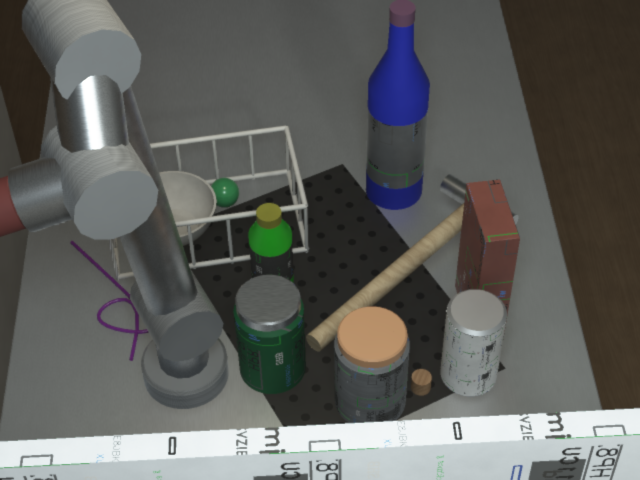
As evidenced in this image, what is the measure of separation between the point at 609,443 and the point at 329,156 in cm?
90.8

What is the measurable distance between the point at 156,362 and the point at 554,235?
0.542 m

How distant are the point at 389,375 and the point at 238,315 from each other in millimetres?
178

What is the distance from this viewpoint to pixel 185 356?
131.6 cm

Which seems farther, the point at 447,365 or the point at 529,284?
the point at 529,284

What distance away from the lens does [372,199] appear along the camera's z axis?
1594 millimetres

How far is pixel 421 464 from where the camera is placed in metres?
0.812

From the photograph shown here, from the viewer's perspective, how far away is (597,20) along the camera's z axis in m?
3.294

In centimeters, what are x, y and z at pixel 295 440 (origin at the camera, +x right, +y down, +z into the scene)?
(-1.6, 13.3, 79.8)

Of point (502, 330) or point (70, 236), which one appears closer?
point (502, 330)

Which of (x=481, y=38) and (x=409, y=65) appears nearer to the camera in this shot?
(x=409, y=65)

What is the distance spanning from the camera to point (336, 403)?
4.475ft

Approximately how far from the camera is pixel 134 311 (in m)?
1.474

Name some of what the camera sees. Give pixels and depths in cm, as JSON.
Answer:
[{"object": "can", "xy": [472, 342], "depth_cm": 130.7}]

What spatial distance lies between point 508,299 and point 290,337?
260 mm

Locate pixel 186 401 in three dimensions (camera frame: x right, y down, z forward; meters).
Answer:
(-0.152, 0.184, 1.366)

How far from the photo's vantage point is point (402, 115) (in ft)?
4.802

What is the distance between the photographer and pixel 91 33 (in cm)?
96.5
